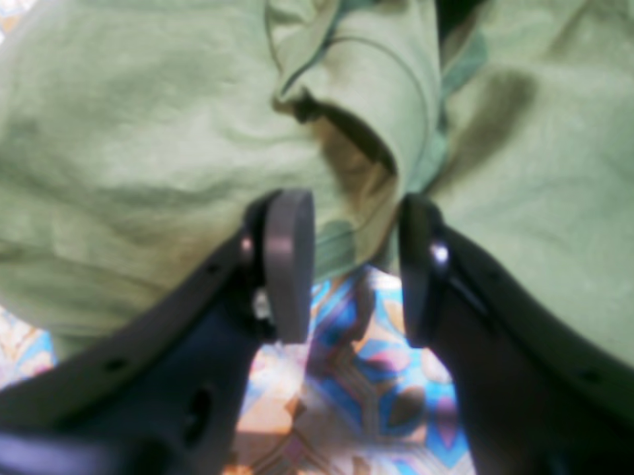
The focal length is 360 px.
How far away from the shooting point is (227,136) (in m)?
0.128

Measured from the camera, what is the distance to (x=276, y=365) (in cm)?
14.4

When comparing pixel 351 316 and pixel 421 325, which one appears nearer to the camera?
pixel 421 325

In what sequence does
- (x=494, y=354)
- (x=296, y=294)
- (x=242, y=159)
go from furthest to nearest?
(x=242, y=159)
(x=296, y=294)
(x=494, y=354)

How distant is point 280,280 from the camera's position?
0.289ft

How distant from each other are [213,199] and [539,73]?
12.1 centimetres

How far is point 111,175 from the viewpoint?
12.6cm

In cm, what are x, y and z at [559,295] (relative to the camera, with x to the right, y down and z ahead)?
(8.4, 2.0, 11.8)

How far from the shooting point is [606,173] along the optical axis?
11.6 cm

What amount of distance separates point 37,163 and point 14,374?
0.097 meters

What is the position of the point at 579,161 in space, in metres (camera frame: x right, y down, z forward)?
(0.089, -0.026, 0.115)

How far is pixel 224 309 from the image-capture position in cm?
7.9

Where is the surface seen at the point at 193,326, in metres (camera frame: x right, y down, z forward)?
(-0.023, 0.016, 0.069)

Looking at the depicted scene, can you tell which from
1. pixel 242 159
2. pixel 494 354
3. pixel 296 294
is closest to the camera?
pixel 494 354

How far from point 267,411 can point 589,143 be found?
0.152 metres

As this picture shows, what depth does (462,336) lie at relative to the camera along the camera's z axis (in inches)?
3.10

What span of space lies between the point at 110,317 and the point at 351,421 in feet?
0.315

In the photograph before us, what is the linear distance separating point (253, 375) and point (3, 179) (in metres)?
0.111

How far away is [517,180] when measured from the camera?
117 millimetres

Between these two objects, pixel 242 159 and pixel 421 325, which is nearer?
pixel 421 325

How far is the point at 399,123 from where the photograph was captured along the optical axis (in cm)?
11.1

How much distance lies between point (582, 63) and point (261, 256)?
0.428 feet
